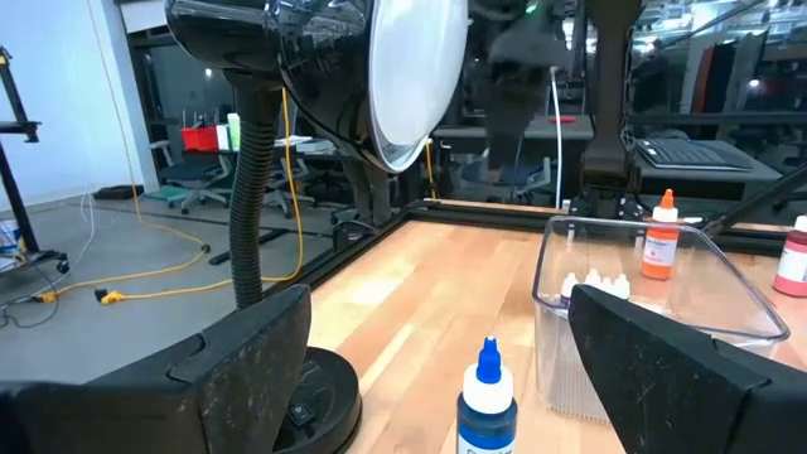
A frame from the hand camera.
1. How far does the blue-topped bottle at x=486, y=391 sit to either side of the jaws?
a) right by 0.031 m
b) left by 0.031 m
a
2. How far away along the pointing direction is the blue-topped bottle at x=486, y=391 from the gripper fingertips?
a) 0.223 m
b) 0.157 m
c) 0.110 m
d) 0.077 m
d
3. Which vertical way does the arm shift, in its camera's picture, to aim straight at the blue-topped bottle at x=486, y=391?
a) down
b) up
a
